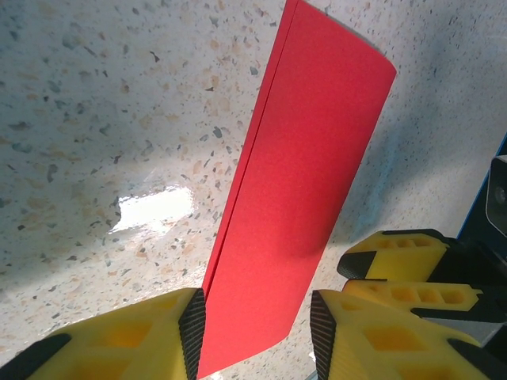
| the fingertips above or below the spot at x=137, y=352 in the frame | Above. |
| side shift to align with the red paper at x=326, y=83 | Right 32 millimeters. |
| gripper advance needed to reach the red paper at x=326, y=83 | 85 millimeters. |
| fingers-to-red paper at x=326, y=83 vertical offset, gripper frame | Up 52 millimeters. |
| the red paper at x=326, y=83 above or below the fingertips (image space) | Above. |
